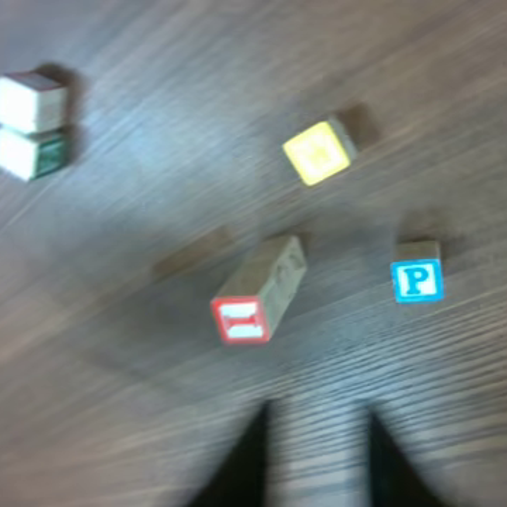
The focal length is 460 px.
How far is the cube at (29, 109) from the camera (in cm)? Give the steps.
True size ≈ 4.2 cm
Opposite edges: (29, 72), (29, 133)
Size in pixels = 133 − 72 = 61 px
Depth = focal length × true size ÷ size in pixels = 460 × 4.2 ÷ 61 = 31.7 cm
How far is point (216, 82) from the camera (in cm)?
29.7
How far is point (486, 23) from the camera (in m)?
0.250
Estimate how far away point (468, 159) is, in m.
0.283
